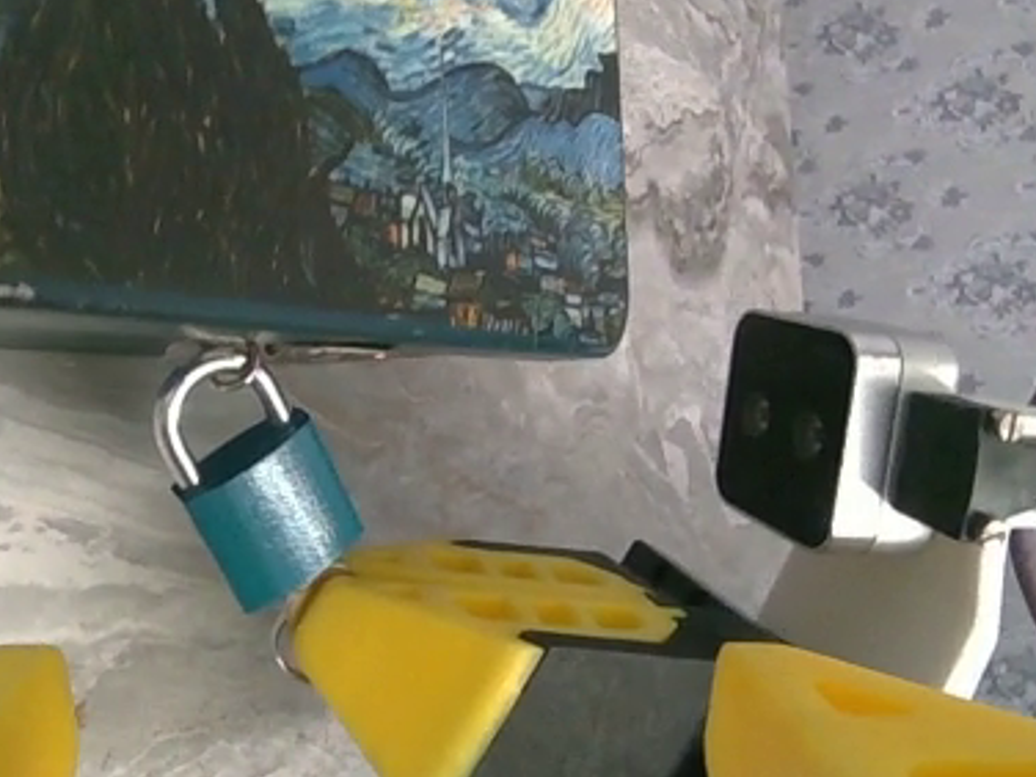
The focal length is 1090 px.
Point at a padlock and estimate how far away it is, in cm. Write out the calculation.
Position in the image: (268, 508)
Endpoints: (187, 512), (319, 432)
Span in pixels = √((319 − 187)² + (512 − 432)²) = 154 px
Real span ≈ 2.4 cm
Distance = focal length × real span ÷ span in pixels = 1090 × 2.4 ÷ 154 = 17.0 cm
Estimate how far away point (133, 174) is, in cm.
11.4
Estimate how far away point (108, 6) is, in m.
0.113
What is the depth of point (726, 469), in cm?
22.9
